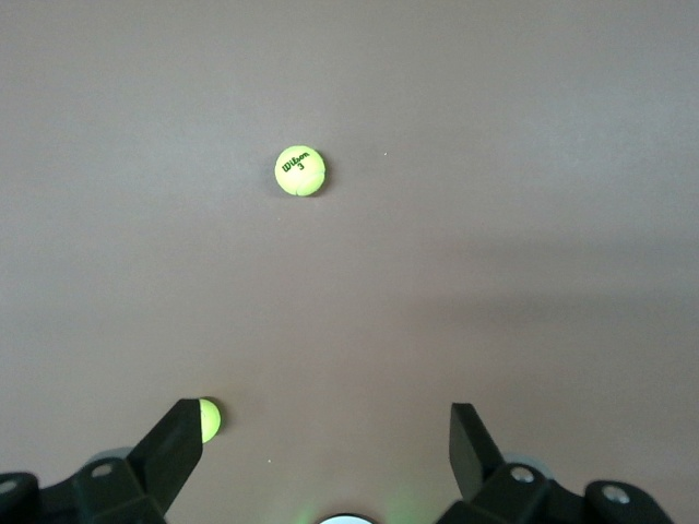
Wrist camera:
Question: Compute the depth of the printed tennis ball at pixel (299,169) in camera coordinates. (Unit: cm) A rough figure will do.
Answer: The depth is 57 centimetres.

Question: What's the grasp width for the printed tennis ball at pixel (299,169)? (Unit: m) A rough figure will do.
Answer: I'd say 0.07 metres.

